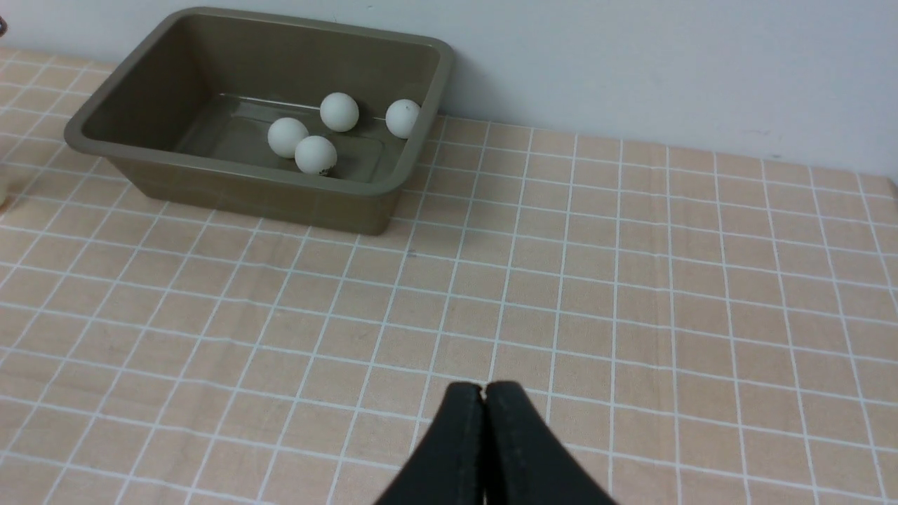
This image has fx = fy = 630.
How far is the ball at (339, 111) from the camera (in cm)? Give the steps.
Real span ≈ 3.9 cm
Edges: (339, 92), (339, 131)
Span in the image = 131 − 92 = 39 px
Depth = focal length × real span / span in the image = 630 × 3.9 / 39 = 63.0 cm
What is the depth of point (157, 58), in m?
0.619
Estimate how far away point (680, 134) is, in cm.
66.5
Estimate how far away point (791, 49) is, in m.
0.570
